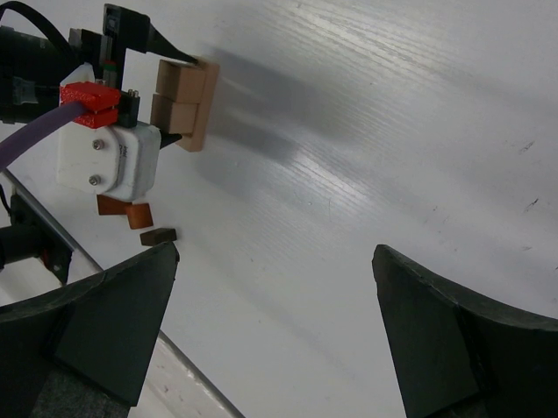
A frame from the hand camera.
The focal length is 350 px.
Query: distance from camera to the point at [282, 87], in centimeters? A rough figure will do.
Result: about 29 centimeters
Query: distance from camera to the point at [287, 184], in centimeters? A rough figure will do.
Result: about 31 centimeters
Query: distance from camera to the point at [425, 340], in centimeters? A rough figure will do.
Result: about 9 centimeters
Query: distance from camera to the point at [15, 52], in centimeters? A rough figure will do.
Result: about 20 centimeters
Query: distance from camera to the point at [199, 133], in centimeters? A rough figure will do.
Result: about 35 centimeters
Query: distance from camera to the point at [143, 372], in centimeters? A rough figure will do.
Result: about 12 centimeters
